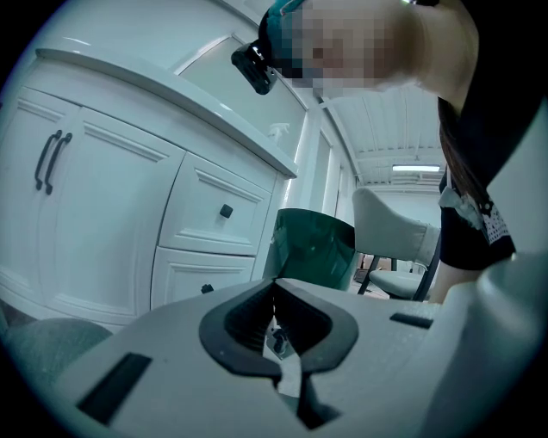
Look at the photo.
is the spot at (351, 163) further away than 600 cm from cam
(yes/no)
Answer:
No
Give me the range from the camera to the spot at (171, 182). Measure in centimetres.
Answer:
Approx. 22.3 cm
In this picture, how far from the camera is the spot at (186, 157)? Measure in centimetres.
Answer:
Approx. 23.6 cm
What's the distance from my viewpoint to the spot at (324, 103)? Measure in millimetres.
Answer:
Approx. 1591 mm
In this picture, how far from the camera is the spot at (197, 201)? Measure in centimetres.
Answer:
Approx. 27.6 cm
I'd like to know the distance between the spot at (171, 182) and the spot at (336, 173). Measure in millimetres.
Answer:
Approx. 2951 mm
